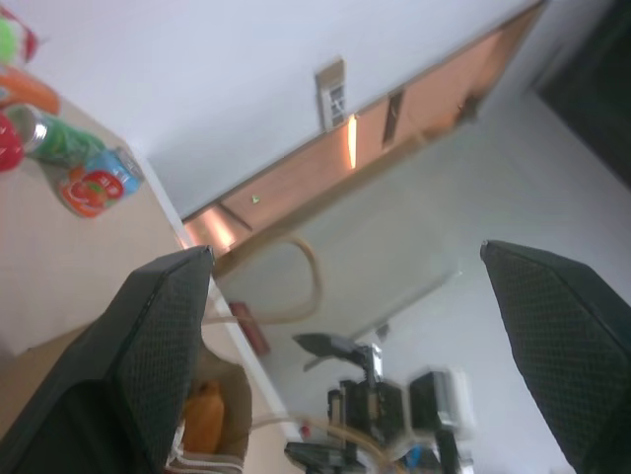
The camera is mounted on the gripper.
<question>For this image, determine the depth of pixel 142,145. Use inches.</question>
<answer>35.4</answer>
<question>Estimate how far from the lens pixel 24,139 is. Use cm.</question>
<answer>41.8</answer>
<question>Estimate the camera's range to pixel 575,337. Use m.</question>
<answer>0.066</answer>
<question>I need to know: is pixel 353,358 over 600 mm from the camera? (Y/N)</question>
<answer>N</answer>
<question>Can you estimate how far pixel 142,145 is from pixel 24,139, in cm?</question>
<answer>50.0</answer>
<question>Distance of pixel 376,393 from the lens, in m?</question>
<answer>0.348</answer>
